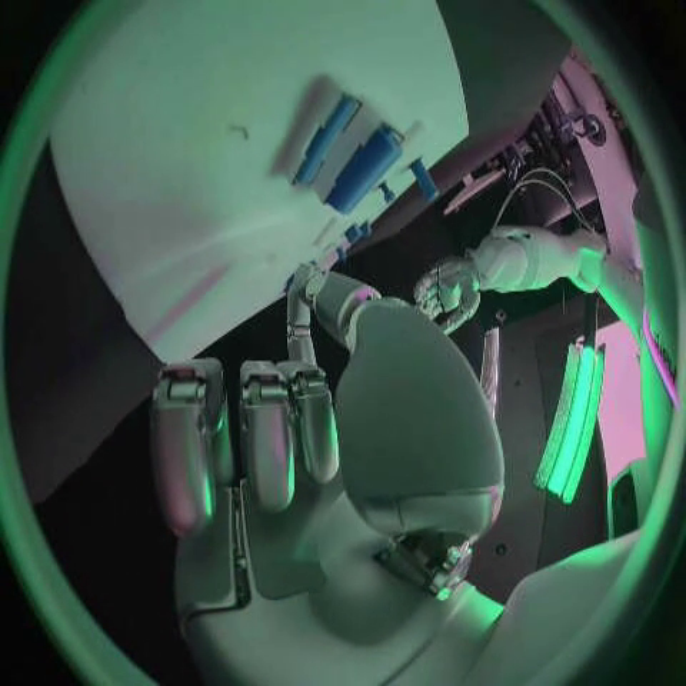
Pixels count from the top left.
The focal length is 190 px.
Could you estimate how far the surface at (262, 173) is from the camera? A rough figure will do. about 90 millimeters
How far are the surface at (250, 196) and the surface at (247, 203) from each other? A rough figure will do. about 5 millimeters
Which one is closer to the lens, the surface at (219, 226) or the surface at (202, 207), in this image? the surface at (202, 207)
please estimate depth for the surface at (247, 203)
A rough figure will do. about 103 millimeters
Is the distance from the camera to the surface at (250, 196) smaller than the distance from the camera to the surface at (340, 237)? Yes or no? yes
Depth to the surface at (307, 132), please. A rough figure will do. about 82 millimeters
